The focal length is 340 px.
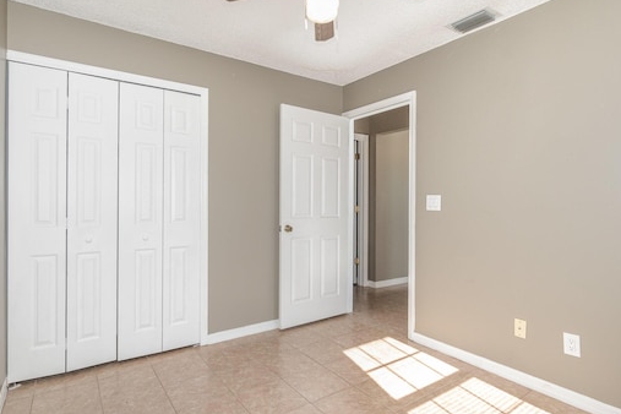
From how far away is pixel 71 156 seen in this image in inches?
93.2

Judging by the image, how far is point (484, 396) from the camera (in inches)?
84.0

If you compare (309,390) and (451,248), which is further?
(451,248)

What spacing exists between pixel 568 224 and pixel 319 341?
2.06 meters

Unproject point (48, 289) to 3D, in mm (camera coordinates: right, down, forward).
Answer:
(-1818, 576, 2250)

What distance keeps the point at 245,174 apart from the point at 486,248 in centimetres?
212

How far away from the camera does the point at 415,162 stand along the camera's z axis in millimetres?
3070

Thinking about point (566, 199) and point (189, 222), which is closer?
point (566, 199)

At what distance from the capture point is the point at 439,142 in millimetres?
2913

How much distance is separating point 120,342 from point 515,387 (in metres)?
2.86

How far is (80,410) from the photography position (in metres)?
1.88

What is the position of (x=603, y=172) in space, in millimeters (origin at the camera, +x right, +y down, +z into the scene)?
(1702, -196, 2042)

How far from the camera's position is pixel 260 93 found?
10.8 feet

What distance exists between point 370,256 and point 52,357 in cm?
401

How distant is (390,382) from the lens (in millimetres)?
2278

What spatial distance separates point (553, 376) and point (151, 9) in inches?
143

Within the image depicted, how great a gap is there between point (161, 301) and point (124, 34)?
2.12 meters

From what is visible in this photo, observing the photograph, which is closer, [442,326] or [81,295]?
[81,295]

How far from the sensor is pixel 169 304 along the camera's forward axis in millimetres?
2730

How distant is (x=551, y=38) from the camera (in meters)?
2.30

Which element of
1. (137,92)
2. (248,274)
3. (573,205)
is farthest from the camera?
(248,274)

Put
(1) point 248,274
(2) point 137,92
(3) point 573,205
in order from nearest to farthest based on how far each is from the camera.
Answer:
(3) point 573,205
(2) point 137,92
(1) point 248,274

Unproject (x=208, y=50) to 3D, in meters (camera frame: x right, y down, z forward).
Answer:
(-0.89, -1.35, 3.02)
